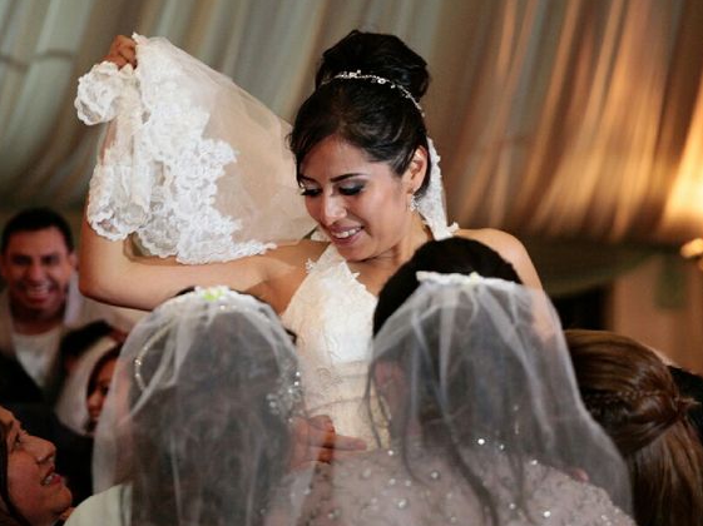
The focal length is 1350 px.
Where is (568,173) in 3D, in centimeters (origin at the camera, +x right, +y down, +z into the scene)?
(102, -42, 632)

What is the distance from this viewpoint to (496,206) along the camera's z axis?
6.35 m

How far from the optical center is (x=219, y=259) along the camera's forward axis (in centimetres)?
270

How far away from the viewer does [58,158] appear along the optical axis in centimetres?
546

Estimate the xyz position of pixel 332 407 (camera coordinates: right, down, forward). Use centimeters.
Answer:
(-3, 26, 239)

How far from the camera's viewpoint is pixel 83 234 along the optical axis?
8.28ft

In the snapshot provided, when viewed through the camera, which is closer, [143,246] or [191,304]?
[191,304]

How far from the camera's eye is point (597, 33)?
19.0 feet

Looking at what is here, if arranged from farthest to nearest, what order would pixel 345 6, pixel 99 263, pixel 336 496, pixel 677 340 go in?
pixel 677 340
pixel 345 6
pixel 99 263
pixel 336 496

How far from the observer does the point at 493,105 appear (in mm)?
5790

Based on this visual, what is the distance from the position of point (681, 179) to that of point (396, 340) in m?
5.12

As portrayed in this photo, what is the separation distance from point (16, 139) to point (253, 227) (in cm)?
285

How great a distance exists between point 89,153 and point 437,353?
3931 millimetres

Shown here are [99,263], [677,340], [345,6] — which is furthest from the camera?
[677,340]

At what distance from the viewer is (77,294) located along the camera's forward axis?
5.02 m

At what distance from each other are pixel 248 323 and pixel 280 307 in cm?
97

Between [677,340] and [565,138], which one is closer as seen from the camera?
[565,138]

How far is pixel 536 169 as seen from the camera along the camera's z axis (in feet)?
20.5

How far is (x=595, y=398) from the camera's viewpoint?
1.93 metres

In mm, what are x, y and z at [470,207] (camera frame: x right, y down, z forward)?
(555, -260, 6280)

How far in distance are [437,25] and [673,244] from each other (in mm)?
2333

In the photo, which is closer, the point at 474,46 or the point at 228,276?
the point at 228,276

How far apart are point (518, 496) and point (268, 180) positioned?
1301 millimetres
